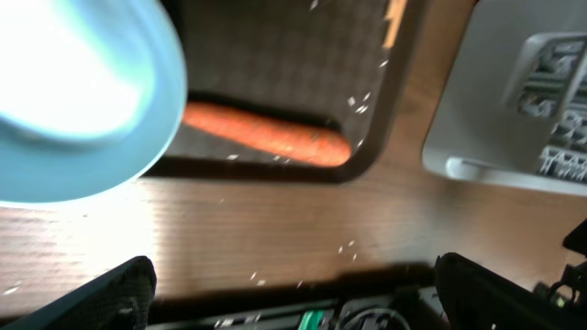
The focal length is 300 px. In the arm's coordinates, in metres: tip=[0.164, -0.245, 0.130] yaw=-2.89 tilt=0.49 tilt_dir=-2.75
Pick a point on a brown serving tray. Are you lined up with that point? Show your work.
Brown serving tray: at (180, 164)
Going straight down, the gripper lands at: (201, 146)
Offset right in the image ≈ -0.016 m
Offset up in the image ≈ -0.010 m
Image right, in the arm's axes = (cos(yaw), sin(yaw)) = (cos(-2.89), sin(-2.89)) = (-0.969, -0.249)
Image up, in the arm's axes = (-sin(yaw), cos(yaw)) = (0.249, -0.969)
Move = offset right × image right + offset up × image up = -0.016 × (-0.969, -0.249) + (-0.010) × (0.249, -0.969) = (0.013, 0.014) m
Target = tip + move = (0.164, -0.245) + (0.013, 0.014) = (0.177, -0.231) m
Distance to move = √(0.013² + 0.014²) = 0.019 m
Lined up (within 0.02 m)? 0.019 < 0.02, so yes
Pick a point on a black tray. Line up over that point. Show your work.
Black tray: at (194, 15)
Going straight down, the gripper lands at: (201, 146)
Offset right in the image ≈ 0.005 m, ignoring height (the point only appears left of the landing spot because of the viewpoint)
Offset up in the image ≈ 0.083 m
Image right, in the arm's axes = (cos(yaw), sin(yaw)) = (cos(-2.89), sin(-2.89)) = (-0.969, -0.249)
Image up, in the arm's axes = (-sin(yaw), cos(yaw)) = (0.249, -0.969)
Move = offset right × image right + offset up × image up = 0.005 × (-0.969, -0.249) + 0.083 × (0.249, -0.969) = (0.016, -0.082) m
Target = tip + move = (0.164, -0.245) + (0.016, -0.082) = (0.180, -0.327) m
Distance to move = √(0.016² + (-0.082)²) = 0.084 m
Lined up already (within 0.02 m)? 0.084 ≥ 0.02, so no
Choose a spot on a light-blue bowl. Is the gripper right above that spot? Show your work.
Light-blue bowl: at (51, 172)
Going straight down, the gripper lands at: (201, 146)
Offset right in the image ≈ -0.082 m
Offset up in the image ≈ 0.003 m
Image right, in the arm's axes = (cos(yaw), sin(yaw)) = (cos(-2.89), sin(-2.89)) = (-0.969, -0.249)
Image up, in the arm's axes = (-sin(yaw), cos(yaw)) = (0.249, -0.969)
Move = offset right × image right + offset up × image up = -0.082 × (-0.969, -0.249) + 0.003 × (0.249, -0.969) = (0.080, 0.018) m
Target = tip + move = (0.164, -0.245) + (0.080, 0.018) = (0.244, -0.227) m
Distance to move = √(0.080² + 0.018²) = 0.082 m
Lined up (within 0.02 m)? 0.082 ≥ 0.02, so no
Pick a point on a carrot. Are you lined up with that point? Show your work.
Carrot: at (313, 145)
Going straight down, the gripper lands at: (201, 146)
Offset right in the image ≈ 0.073 m
Offset up in the image ≈ -0.001 m
Image right, in the arm's axes = (cos(yaw), sin(yaw)) = (cos(-2.89), sin(-2.89)) = (-0.969, -0.249)
Image up, in the arm's axes = (-sin(yaw), cos(yaw)) = (0.249, -0.969)
Move = offset right × image right + offset up × image up = 0.073 × (-0.969, -0.249) + (-0.001) × (0.249, -0.969) = (-0.071, -0.017) m
Target = tip + move = (0.164, -0.245) + (-0.071, -0.017) = (0.093, -0.262) m
Distance to move = √((-0.071)² + (-0.017)²) = 0.073 m
Lined up (within 0.02 m)? 0.073 ≥ 0.02, so no
